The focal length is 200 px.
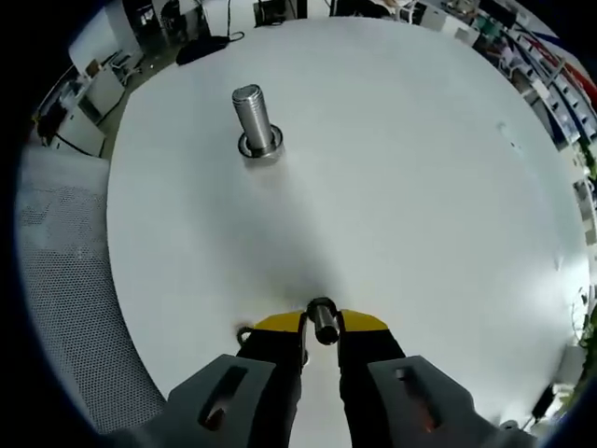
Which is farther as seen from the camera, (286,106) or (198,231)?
(286,106)

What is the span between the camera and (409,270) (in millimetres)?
130

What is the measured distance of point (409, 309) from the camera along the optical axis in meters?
0.123

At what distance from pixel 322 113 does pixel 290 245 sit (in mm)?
126

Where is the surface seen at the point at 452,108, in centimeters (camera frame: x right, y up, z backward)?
(19.1, 15.8, -18.4)

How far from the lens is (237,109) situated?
0.327ft

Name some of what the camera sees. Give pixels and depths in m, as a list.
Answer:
- white table (420, 169): 0.153 m
- washer (321, 302): 0.122 m

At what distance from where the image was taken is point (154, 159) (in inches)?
6.07

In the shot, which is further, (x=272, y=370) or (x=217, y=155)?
(x=217, y=155)

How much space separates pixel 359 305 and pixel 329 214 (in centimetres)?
6.7

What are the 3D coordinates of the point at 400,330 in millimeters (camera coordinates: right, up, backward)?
(63, -77, -118)

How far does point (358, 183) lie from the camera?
0.483 feet

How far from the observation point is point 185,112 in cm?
17.2

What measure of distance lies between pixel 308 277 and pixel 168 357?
0.483 feet

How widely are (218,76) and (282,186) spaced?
210 mm

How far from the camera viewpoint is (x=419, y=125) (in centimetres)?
16.8

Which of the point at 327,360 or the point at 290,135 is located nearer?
the point at 327,360

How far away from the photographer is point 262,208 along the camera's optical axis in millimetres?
140
